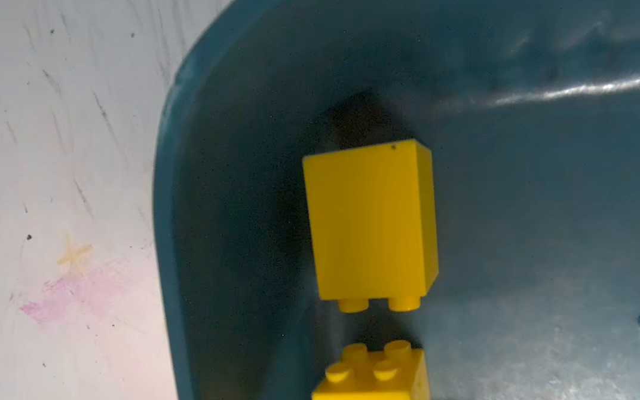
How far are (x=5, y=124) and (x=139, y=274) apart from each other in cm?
8.7

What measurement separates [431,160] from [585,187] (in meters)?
0.05

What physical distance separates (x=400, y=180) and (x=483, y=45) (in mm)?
36

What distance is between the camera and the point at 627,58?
0.10 meters

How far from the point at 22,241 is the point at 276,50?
7.14 inches

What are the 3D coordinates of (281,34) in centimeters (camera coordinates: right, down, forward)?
(-0.7, -3.0, 9.1)

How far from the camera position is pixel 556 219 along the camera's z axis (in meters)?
0.12

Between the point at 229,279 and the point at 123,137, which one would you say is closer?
the point at 229,279

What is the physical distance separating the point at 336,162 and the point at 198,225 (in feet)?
0.13

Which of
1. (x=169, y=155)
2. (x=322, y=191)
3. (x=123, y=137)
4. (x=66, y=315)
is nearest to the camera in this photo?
(x=169, y=155)

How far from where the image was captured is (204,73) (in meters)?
0.09

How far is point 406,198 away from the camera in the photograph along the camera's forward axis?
10.7 cm

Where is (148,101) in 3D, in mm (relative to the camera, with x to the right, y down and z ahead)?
(-65, -33, 177)

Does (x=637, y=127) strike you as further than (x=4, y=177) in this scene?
No

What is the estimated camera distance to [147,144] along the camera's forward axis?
17.9 centimetres

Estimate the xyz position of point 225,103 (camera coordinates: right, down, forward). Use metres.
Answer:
(-0.020, -0.019, 0.097)

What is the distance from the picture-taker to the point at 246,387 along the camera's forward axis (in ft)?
0.37

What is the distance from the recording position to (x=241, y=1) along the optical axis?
8.4 cm

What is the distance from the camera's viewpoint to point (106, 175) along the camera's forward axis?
18.8 cm

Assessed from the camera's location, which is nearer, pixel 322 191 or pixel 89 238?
pixel 322 191

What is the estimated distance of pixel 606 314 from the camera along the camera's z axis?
114mm

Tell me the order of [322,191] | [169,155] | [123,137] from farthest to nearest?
[123,137] > [322,191] > [169,155]

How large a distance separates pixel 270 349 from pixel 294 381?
0.059 feet
